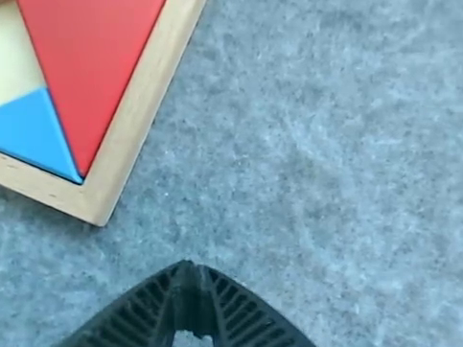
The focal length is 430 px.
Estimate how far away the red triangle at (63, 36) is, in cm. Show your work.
True size ≈ 4.0 cm
Edge pixels: (24, 19), (134, 69)
Size in pixels = √((134 − 24)² + (69 − 19)²) = 121 px
Distance from the camera = focal length × true size / size in pixels = 430 × 4.0 / 121 = 14.2 cm
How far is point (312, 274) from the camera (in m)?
0.13
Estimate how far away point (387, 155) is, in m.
0.14
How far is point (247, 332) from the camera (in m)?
0.10
